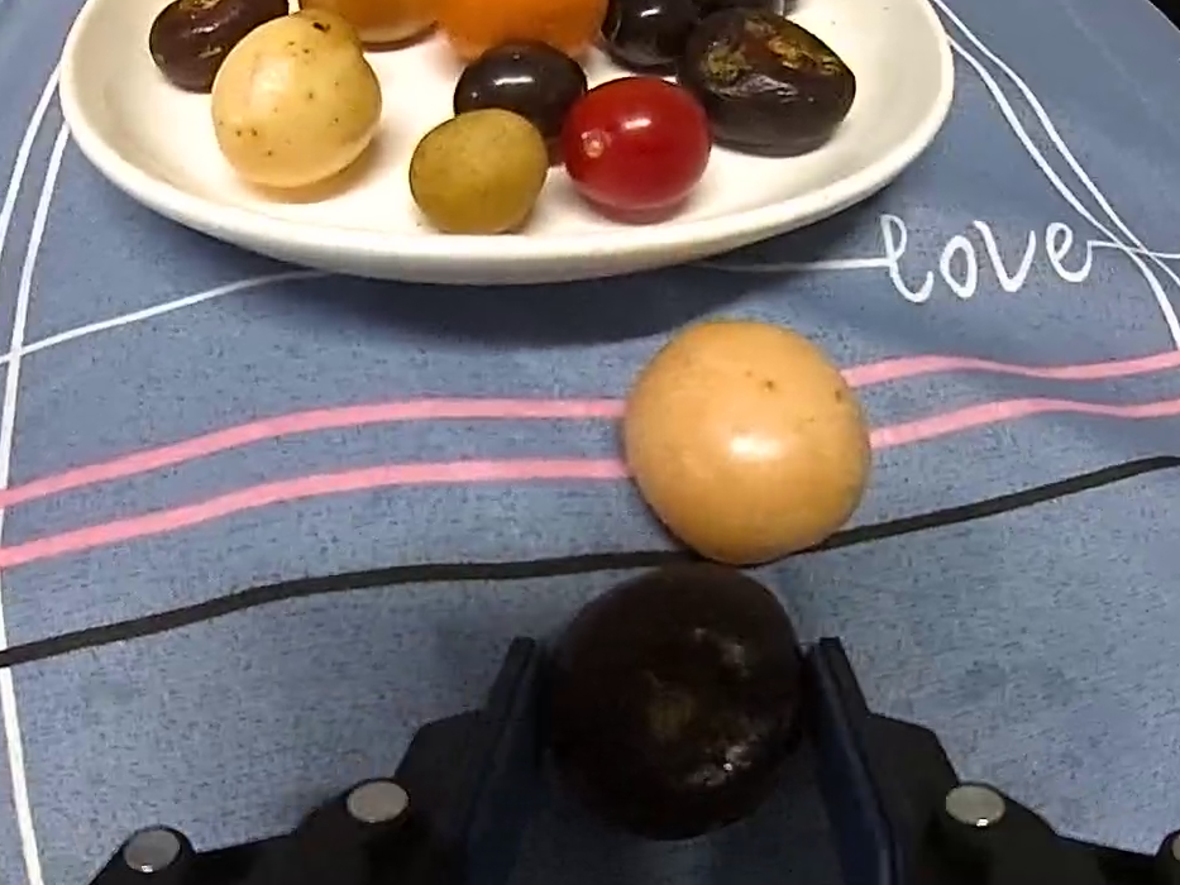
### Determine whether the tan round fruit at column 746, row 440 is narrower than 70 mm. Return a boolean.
true

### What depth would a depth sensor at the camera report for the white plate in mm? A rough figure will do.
~117 mm

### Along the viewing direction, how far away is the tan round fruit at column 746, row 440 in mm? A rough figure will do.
~126 mm

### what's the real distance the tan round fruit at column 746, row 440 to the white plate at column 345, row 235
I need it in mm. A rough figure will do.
~75 mm

